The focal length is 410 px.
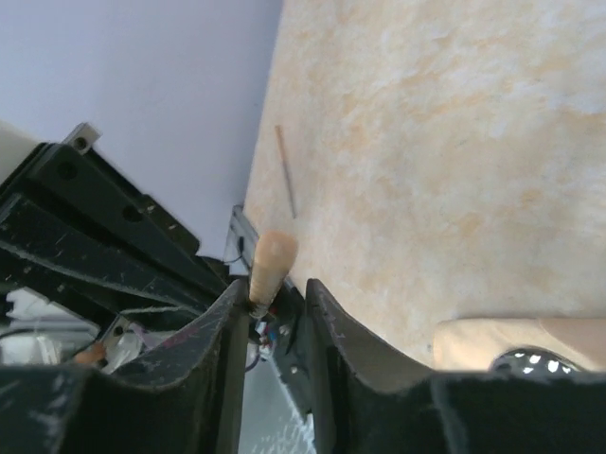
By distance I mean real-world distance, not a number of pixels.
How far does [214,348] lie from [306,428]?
449 mm

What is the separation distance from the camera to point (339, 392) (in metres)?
0.07

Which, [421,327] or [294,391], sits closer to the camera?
[421,327]

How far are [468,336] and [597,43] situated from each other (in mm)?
180

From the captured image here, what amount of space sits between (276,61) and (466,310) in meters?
0.57

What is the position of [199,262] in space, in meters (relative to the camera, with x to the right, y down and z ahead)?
(-0.050, 0.017, 0.194)

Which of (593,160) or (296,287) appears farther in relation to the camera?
(296,287)

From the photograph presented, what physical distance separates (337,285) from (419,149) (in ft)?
0.58

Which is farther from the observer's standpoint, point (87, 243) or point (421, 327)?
point (421, 327)

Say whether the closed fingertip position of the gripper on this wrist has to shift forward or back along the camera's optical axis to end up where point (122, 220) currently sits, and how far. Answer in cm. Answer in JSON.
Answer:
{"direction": "forward", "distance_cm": 3.3}

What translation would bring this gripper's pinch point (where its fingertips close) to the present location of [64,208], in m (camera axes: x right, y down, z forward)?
(-0.096, -0.030, 0.027)

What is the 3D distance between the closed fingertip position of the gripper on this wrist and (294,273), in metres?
0.42

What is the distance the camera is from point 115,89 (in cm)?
71.4

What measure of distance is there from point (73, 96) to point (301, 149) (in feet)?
1.41

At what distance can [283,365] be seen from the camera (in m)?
0.55

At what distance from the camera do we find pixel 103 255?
0.578 feet

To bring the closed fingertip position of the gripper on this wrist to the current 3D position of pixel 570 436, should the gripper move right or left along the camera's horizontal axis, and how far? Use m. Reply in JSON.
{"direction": "right", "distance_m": 0.029}

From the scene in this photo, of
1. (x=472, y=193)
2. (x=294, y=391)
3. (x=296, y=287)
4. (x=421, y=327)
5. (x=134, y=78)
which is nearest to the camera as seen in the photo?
(x=472, y=193)

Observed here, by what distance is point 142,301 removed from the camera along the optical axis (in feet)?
0.67

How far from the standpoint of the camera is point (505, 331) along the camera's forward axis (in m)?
0.24

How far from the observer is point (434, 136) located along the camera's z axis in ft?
1.09

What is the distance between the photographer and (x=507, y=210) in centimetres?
26.4

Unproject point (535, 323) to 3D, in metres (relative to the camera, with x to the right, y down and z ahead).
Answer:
(0.131, 0.054, 0.234)

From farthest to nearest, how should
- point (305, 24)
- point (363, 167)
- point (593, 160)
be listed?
point (305, 24), point (363, 167), point (593, 160)

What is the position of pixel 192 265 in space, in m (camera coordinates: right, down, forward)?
(-0.051, 0.018, 0.188)

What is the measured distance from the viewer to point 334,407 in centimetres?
7.3

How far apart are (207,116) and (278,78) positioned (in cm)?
17.2
